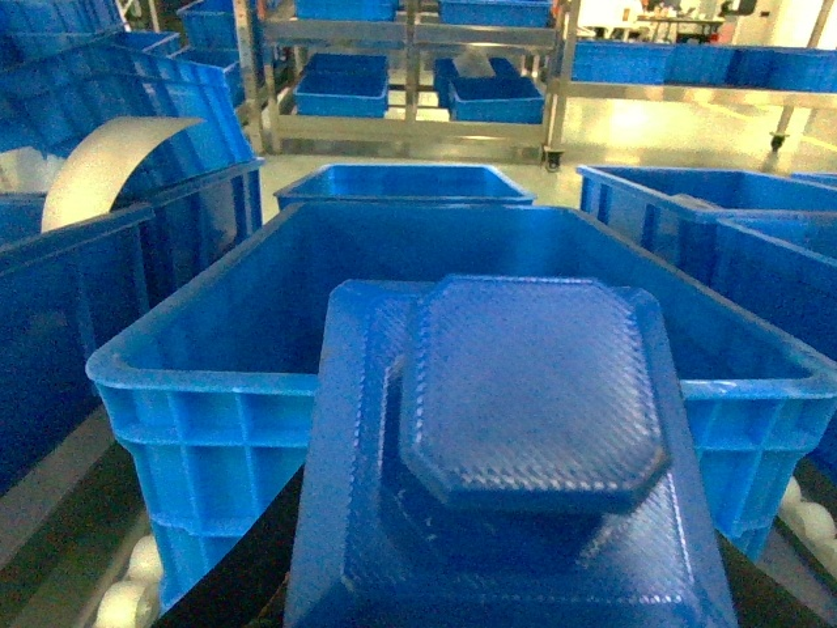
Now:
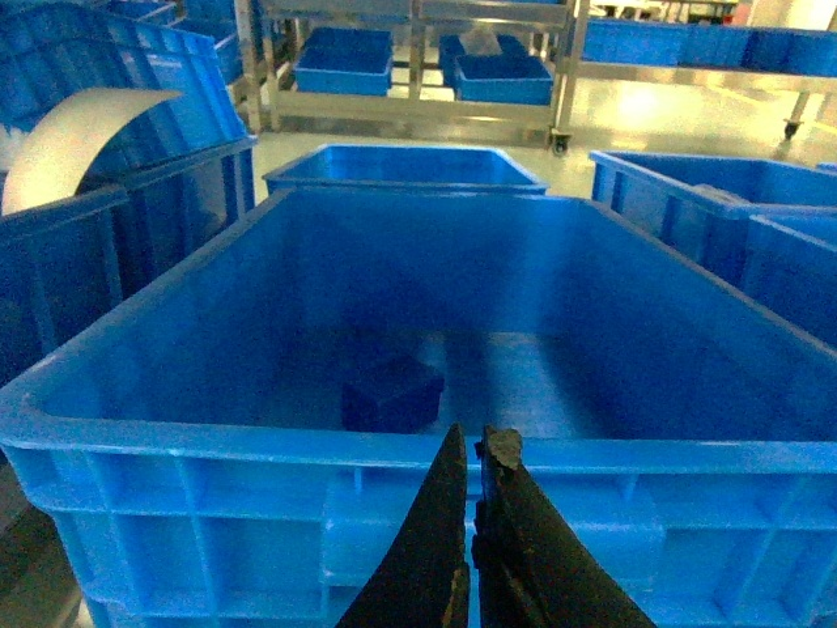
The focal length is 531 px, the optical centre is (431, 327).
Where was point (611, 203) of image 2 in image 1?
[598, 212]
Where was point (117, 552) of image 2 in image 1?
[183, 481]
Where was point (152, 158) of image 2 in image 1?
[172, 179]
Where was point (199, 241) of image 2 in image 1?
[213, 254]
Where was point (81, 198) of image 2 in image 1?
[115, 214]
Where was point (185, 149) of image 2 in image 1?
[200, 171]
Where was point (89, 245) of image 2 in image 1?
[121, 256]
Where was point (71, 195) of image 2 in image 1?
[106, 212]
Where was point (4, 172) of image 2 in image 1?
[43, 193]
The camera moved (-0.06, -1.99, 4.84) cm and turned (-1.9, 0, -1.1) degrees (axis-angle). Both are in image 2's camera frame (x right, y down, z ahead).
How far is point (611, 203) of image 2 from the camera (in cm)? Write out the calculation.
Match in image 1: (598, 212)
Lens distortion: small
Corrected for the turn = (598, 212) rotated by (1.9, 0, 1.1) degrees = (602, 197)
Parallax in x = 602 − 611 = -9 px, too small to triangulate
Depth ≈ 85.8 cm
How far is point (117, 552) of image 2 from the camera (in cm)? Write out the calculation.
Match in image 1: (183, 481)
Lens distortion: small
Corrected for the turn = (183, 481) rotated by (1.9, 0, 1.1) degrees = (182, 457)
Parallax in y = 457 − 552 = -95 px
Pixels from centre = 457 − 327 = 130 px
Depth = (focal length × move down − pixels from centre × move ahead) ÷ parallax = (531 × (-1.99) − 130 × 4.84) ÷ (-95) = (-1056.69 − 629.2) ÷ (-95) = -1685.89 ÷ (-95) = 17.7 cm
